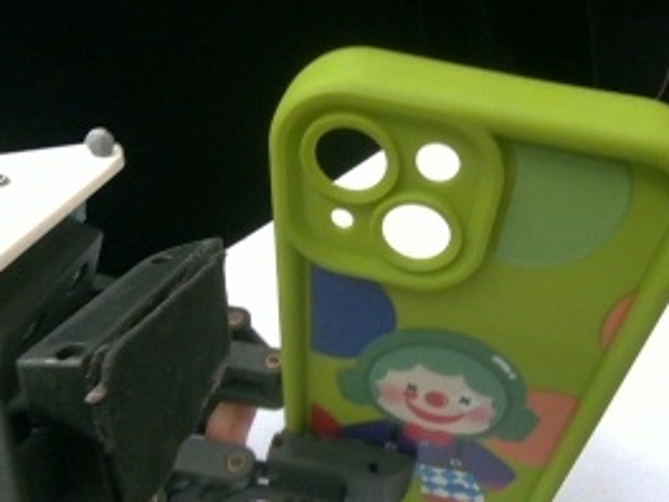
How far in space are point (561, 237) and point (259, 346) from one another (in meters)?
0.11

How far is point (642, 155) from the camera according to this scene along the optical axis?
80 millimetres

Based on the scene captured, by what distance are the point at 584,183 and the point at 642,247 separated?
17 mm

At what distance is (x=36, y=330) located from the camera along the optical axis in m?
0.16

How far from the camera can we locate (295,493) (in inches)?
6.04

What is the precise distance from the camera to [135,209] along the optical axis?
111.4cm

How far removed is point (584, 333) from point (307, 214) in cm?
6.1

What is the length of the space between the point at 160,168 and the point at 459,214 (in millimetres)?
1096

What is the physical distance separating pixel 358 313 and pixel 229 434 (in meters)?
0.09

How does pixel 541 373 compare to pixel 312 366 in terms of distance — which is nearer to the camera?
pixel 541 373

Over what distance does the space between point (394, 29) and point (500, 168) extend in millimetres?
1412

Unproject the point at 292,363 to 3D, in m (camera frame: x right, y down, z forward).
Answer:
(-0.010, 0.028, 0.140)

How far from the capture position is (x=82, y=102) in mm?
1015

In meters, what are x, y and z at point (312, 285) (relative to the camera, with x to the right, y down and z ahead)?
(-0.004, 0.007, 0.123)

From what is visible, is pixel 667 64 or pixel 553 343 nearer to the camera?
pixel 553 343

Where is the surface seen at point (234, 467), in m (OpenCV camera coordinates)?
(-0.026, 0.059, 0.155)

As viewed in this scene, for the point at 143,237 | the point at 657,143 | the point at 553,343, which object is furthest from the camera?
the point at 143,237

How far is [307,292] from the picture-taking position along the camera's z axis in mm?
125

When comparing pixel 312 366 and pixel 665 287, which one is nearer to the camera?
pixel 665 287

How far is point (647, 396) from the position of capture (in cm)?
27.7

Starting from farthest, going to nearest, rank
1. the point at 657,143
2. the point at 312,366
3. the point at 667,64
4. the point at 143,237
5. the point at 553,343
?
the point at 667,64
the point at 143,237
the point at 312,366
the point at 553,343
the point at 657,143

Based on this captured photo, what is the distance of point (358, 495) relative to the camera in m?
0.15

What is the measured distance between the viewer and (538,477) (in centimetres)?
14.1
